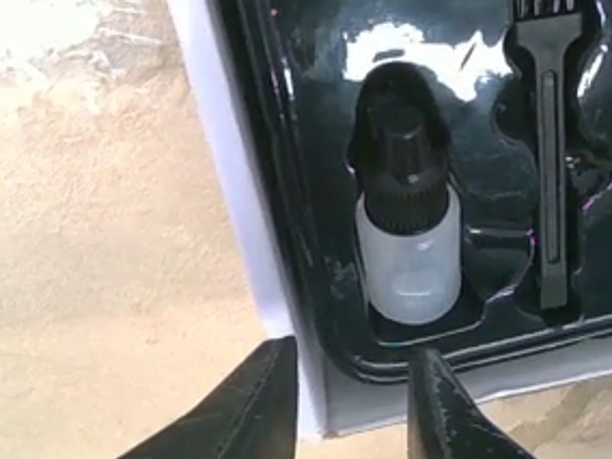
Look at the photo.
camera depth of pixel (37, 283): 22.9 centimetres
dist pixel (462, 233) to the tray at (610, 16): 5.1 centimetres
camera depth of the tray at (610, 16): 14.4 centimetres
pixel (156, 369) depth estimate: 24.9 centimetres
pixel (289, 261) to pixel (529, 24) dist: 6.2 centimetres
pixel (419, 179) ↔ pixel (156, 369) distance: 12.4 centimetres
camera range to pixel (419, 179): 15.5 centimetres
